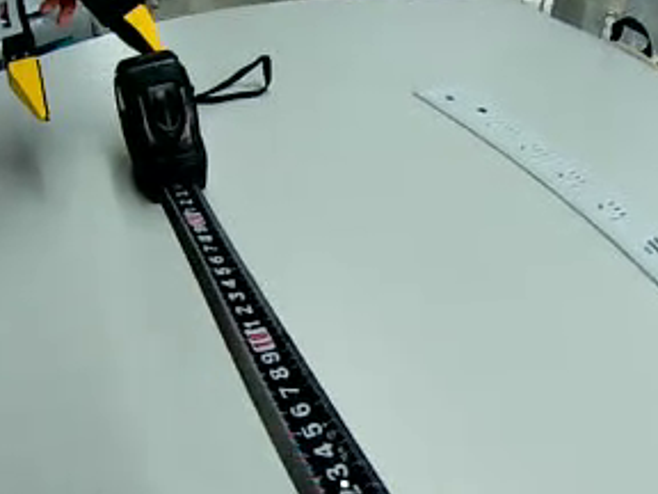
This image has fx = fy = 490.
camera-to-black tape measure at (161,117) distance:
271 millimeters
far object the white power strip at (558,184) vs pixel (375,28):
pixel (375,28)
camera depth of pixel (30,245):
266 millimeters
